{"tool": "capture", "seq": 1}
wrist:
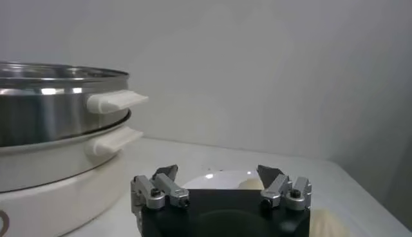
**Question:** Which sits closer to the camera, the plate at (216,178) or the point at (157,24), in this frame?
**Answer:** the plate at (216,178)

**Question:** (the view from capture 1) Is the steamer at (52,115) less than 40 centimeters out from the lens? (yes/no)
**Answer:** yes

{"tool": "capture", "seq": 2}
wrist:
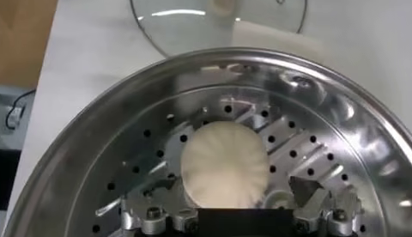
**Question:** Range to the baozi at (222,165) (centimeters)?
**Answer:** about 21.3 centimeters

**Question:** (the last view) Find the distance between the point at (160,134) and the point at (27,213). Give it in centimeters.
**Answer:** about 11.4 centimeters

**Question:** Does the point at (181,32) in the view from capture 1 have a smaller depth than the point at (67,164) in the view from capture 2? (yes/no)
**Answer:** no

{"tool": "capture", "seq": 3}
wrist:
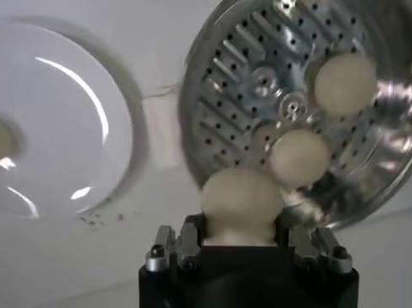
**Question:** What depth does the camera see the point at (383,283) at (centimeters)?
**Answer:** about 59.4 centimeters

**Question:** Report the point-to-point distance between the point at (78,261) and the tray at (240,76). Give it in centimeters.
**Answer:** about 48.6 centimeters

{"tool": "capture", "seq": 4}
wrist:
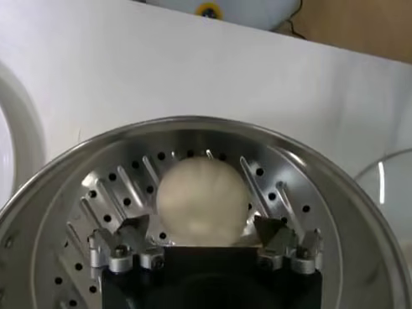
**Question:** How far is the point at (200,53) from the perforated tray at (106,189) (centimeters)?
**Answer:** about 22.3 centimeters

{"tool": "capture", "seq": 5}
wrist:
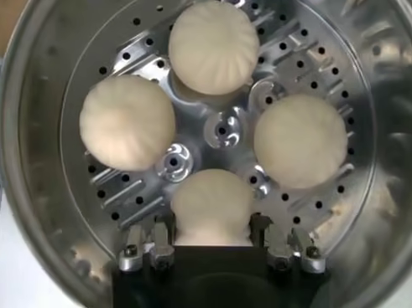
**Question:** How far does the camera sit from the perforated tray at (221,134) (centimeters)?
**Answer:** about 24.5 centimeters

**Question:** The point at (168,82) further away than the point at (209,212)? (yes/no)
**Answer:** yes

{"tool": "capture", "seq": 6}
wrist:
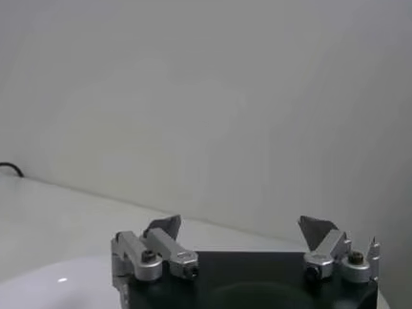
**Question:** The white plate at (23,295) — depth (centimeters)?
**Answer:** about 30.6 centimeters

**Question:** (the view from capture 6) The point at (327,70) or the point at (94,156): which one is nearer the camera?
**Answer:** the point at (327,70)

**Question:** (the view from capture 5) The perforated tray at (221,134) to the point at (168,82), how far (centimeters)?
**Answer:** about 6.7 centimeters

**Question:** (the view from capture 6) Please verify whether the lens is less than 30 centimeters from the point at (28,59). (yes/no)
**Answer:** no

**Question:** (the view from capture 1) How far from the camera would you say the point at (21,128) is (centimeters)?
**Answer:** about 22.5 centimeters

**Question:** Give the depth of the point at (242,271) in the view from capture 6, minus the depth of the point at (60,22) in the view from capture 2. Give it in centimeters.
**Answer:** -28.6 centimeters

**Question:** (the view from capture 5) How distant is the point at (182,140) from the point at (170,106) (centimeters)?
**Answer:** about 3.9 centimeters

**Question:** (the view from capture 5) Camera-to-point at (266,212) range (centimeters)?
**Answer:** about 24.4 centimeters

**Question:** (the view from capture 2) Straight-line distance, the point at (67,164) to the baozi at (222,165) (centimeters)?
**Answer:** about 11.1 centimeters

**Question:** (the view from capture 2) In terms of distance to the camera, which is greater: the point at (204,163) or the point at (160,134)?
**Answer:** the point at (160,134)

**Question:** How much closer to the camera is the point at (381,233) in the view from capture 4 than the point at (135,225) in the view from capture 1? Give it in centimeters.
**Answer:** 15.0 centimeters

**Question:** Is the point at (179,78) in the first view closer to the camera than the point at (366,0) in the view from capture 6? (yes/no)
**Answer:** no

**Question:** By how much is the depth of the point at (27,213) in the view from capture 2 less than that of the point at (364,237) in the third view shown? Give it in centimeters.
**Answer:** 38.9 centimeters

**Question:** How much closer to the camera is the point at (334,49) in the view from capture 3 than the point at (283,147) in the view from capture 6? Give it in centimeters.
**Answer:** 18.2 centimeters

